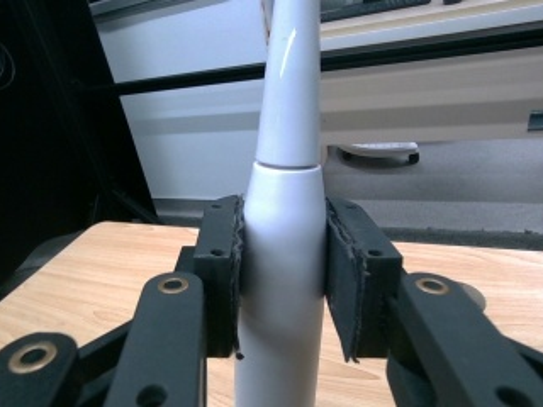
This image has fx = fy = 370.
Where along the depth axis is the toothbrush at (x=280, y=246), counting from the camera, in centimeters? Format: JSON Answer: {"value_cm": 9.0}
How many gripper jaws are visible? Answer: Two
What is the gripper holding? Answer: A white electric toothbrush-like object
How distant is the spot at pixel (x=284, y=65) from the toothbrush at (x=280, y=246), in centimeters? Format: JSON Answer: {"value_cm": 4.3}
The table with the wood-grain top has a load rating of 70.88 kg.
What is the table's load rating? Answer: 70.88 kg
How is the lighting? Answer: The scene is evenly lit, though the left side of the background is dark.
